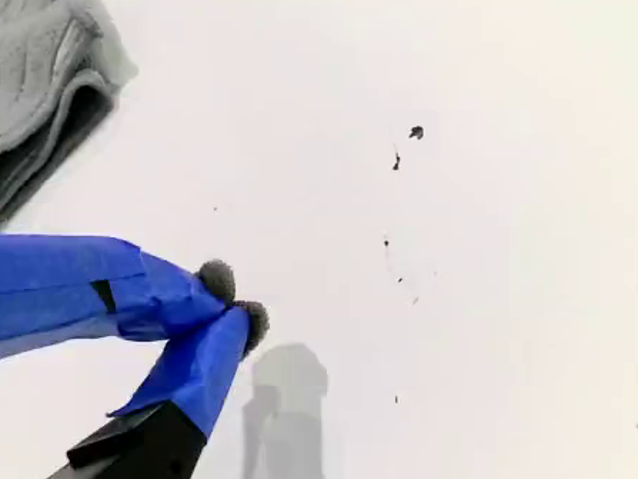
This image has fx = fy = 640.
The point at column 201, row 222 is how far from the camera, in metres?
Around 0.188m
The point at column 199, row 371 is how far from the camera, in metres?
Around 0.109m
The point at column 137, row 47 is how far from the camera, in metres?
Around 0.233m
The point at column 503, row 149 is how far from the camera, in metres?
Around 0.147m
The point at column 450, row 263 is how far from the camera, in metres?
Around 0.146m
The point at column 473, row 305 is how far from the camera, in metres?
Around 0.140m
